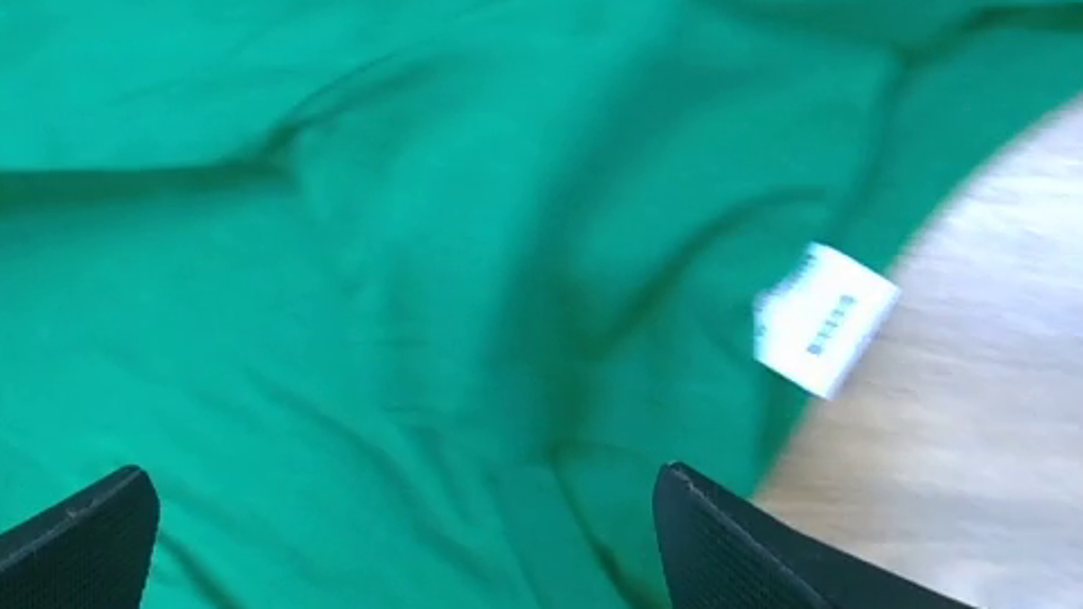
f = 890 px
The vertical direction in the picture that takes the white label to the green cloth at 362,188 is up.
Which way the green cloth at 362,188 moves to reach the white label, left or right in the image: right.
